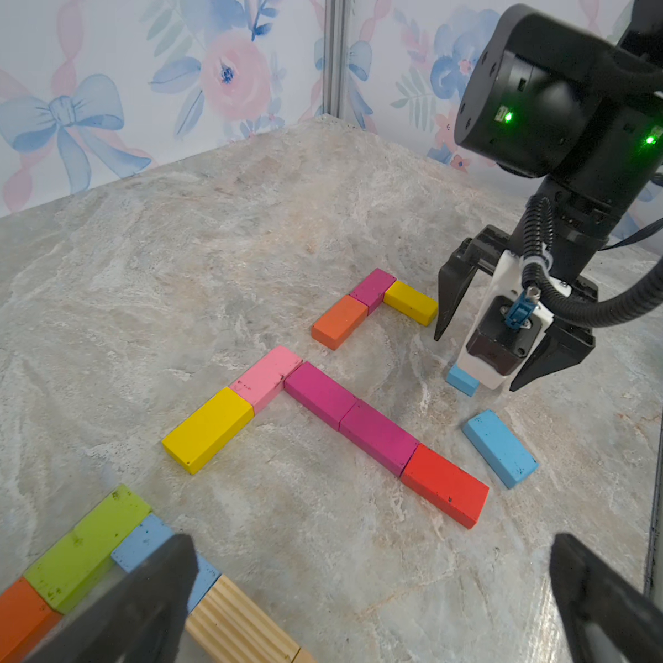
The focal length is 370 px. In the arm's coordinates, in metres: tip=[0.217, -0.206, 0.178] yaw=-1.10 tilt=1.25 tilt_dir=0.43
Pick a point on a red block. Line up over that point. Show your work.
Red block: at (446, 485)
Going straight down, the gripper lands at: (341, 648)
Offset right in the image ≈ 0.071 m
Offset up in the image ≈ 0.088 m
Image right, in the arm's axes = (cos(yaw), sin(yaw)) = (cos(-1.10), sin(-1.10)) = (0.454, -0.891)
Image up, in the arm's axes = (-sin(yaw), cos(yaw)) = (0.891, 0.454)
Move = offset right × image right + offset up × image up = 0.071 × (0.454, -0.891) + 0.088 × (0.891, 0.454) = (0.111, -0.023) m
Target = tip + move = (0.217, -0.206) + (0.111, -0.023) = (0.328, -0.229) m
Length of the move = √(0.111² + (-0.023)²) = 0.113 m
Lined up to begin with (within 0.02 m)? 0.113 ≥ 0.02, so no
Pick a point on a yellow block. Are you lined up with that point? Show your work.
Yellow block: at (411, 303)
Going straight down, the gripper lands at: (341, 648)
Offset right in the image ≈ 0.059 m
Offset up in the image ≈ 0.279 m
Image right, in the arm's axes = (cos(yaw), sin(yaw)) = (cos(-1.10), sin(-1.10)) = (0.454, -0.891)
Image up, in the arm's axes = (-sin(yaw), cos(yaw)) = (0.891, 0.454)
Move = offset right × image right + offset up × image up = 0.059 × (0.454, -0.891) + 0.279 × (0.891, 0.454) = (0.275, 0.074) m
Target = tip + move = (0.217, -0.206) + (0.275, 0.074) = (0.492, -0.132) m
Length of the move = √(0.275² + 0.074²) = 0.285 m
Lined up (within 0.02 m)? 0.285 ≥ 0.02, so no
